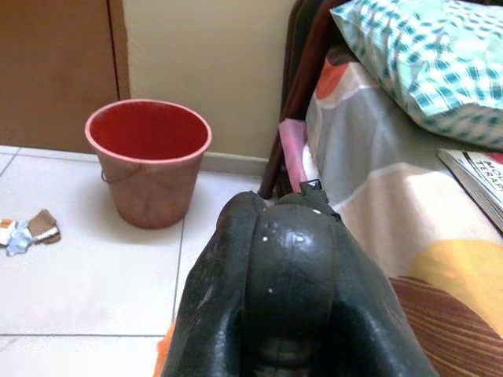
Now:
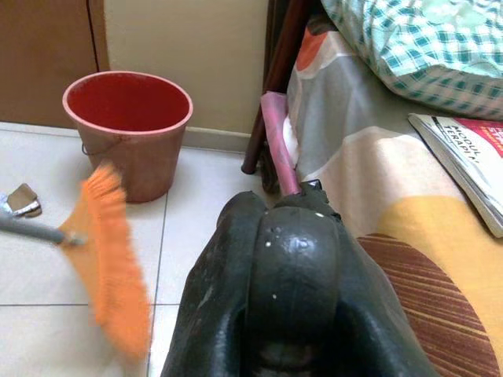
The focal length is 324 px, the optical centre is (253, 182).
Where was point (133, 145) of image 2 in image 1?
[152, 173]
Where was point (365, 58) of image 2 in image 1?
[389, 91]
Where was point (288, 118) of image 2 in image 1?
[307, 147]
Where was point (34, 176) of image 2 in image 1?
[55, 202]
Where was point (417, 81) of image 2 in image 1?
[448, 118]
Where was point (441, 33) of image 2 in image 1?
[471, 69]
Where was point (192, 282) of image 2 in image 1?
on the gripper
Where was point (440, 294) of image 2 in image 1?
[488, 353]
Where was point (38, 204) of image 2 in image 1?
[58, 230]
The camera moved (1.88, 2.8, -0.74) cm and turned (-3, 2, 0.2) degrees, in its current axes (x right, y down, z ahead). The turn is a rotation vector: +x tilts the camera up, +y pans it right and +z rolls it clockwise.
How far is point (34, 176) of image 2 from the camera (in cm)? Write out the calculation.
In image 1: (55, 202)
Lens distortion: small
With the camera's turn undone = (55, 202) rotated by (3, -2, -0.2) degrees = (40, 186)
Disparity in y = 186 - 176 = 10 px
Pixels from centre = 186 - 182 = 4 px
Depth = (focal length × move down - pixels from centre × move ahead) / disparity = (324 × 2.8 - 4 × (-0.74)) / 10 = (907.2 - (-2.96)) / 10 = 910.16 / 10 = 91.0 cm
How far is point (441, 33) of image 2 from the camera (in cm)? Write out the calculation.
In image 1: (471, 69)
Lens distortion: small
With the camera's turn undone = (471, 69) rotated by (3, -2, -0.2) degrees = (459, 52)
Disparity in y = 52 - 33 = 19 px
Pixels from centre = 52 - 182 = -130 px
Depth = (focal length × move down - pixels from centre × move ahead) / disparity = (324 × 2.8 - (-130) × (-0.74)) / 19 = (907.2 - 96.2) / 19 = 811 / 19 = 42.7 cm
